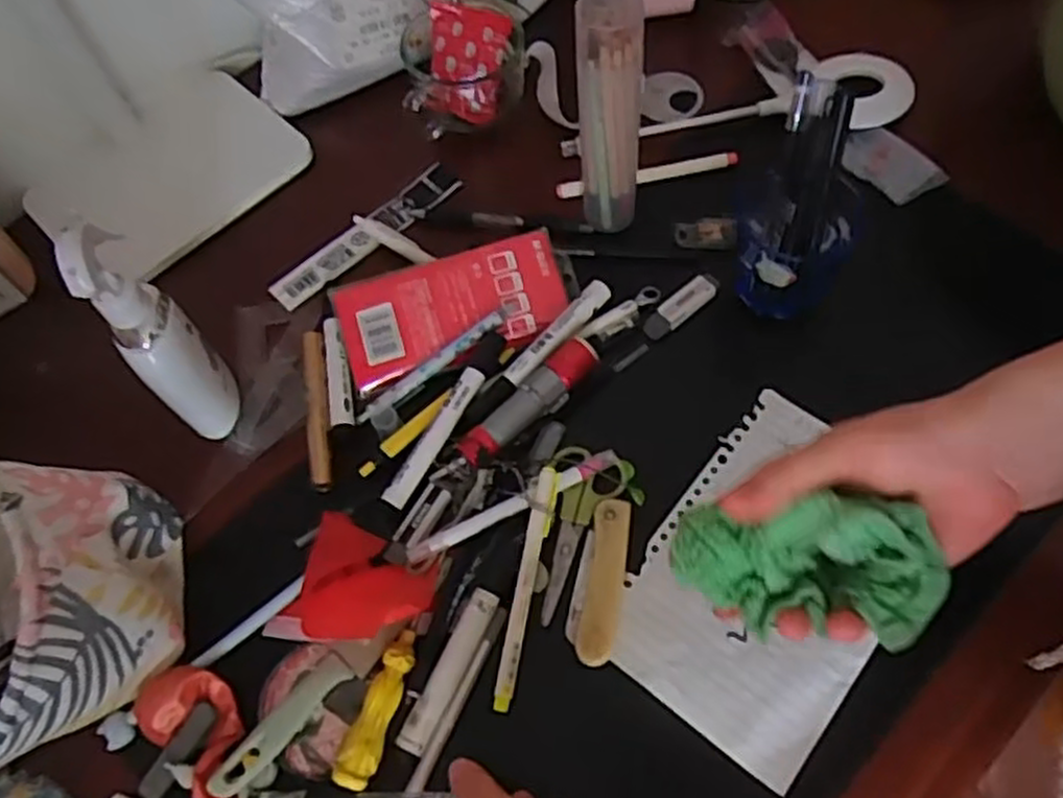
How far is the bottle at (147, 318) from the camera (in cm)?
50.3
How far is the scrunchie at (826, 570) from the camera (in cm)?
34.7
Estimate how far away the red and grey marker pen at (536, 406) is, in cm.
53.8
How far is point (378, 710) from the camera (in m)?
0.449
